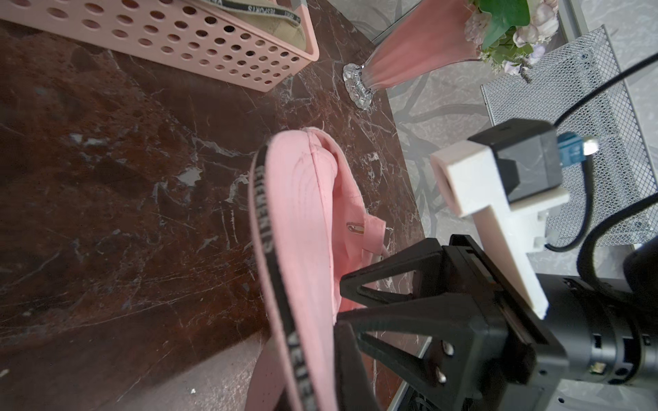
[request] Is the spot at (500,50) more than 14 cm from where the picture was taken?
[reply] yes
[request] distance camera the spot at (276,119)
Answer in centimeters.
[reply] 30.1
[request] How far off is the spot at (514,49) from whoever took this picture (centimeters)?
[reply] 32.3
[request] Need to know how much deeper the spot at (151,18) is than the spot at (511,327). Answer in centimeters.
[reply] 5.1
[request] Need depth of the spot at (78,195) from the camera. Answer in centimeters.
[reply] 14.9
[request] Find the depth of the spot at (259,325). Answer in centimeters.
[reply] 22.1
